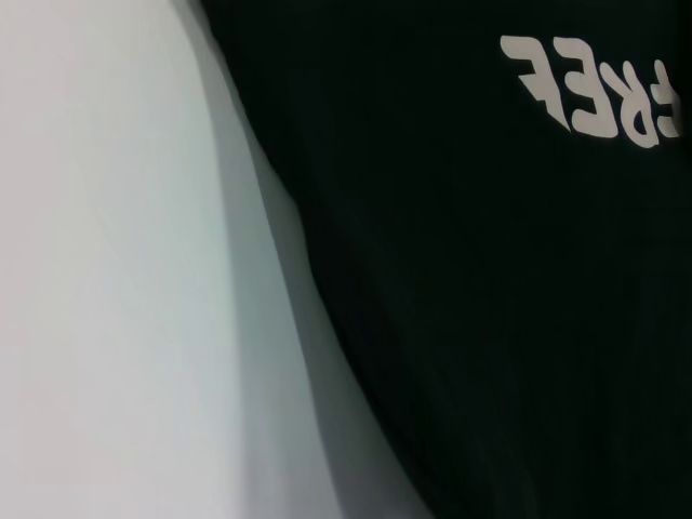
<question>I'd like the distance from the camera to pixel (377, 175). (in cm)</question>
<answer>21.7 centimeters.</answer>
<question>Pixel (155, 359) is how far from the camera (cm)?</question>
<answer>17.9 centimeters.</answer>
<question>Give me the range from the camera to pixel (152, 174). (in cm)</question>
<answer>19.8 centimeters.</answer>
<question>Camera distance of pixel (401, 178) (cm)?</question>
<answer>22.2 centimeters.</answer>
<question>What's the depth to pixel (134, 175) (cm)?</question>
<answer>19.4 centimeters.</answer>
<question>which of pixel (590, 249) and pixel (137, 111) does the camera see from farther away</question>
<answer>Pixel (590, 249).</answer>
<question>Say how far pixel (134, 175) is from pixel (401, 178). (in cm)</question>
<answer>8.6 centimeters.</answer>
